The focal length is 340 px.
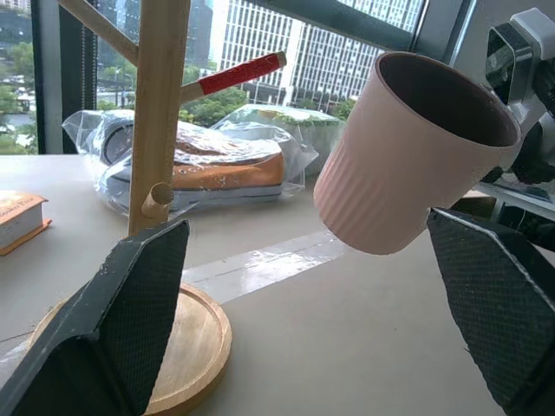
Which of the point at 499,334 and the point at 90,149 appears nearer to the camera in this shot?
the point at 499,334

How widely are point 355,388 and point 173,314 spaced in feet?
0.677

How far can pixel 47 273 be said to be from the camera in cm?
29.6

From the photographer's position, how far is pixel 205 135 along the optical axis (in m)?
0.522

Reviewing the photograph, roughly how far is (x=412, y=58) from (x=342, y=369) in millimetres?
223

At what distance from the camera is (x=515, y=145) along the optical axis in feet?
0.567

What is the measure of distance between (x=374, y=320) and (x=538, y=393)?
0.908 ft

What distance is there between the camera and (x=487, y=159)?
170 mm

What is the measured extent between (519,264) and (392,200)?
134mm

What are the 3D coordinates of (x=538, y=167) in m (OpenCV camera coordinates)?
(0.204, -0.033, 0.263)

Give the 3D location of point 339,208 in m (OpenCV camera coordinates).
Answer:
(0.040, -0.001, 0.222)

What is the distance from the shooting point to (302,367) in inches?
10.01

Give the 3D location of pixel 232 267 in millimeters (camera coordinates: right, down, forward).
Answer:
(-47, 61, 362)

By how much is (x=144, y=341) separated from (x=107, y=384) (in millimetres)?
11

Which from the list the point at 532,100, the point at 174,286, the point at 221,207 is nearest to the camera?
the point at 174,286

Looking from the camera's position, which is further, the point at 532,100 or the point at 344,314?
the point at 344,314

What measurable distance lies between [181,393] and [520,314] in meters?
0.193

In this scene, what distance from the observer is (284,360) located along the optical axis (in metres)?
0.258

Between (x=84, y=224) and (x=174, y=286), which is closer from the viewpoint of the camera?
(x=174, y=286)

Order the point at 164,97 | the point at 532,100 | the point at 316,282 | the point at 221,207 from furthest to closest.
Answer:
the point at 221,207 → the point at 316,282 → the point at 532,100 → the point at 164,97

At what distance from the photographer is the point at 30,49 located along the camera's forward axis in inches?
25.74

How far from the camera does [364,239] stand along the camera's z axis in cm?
22.5

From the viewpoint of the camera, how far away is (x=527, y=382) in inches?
2.46
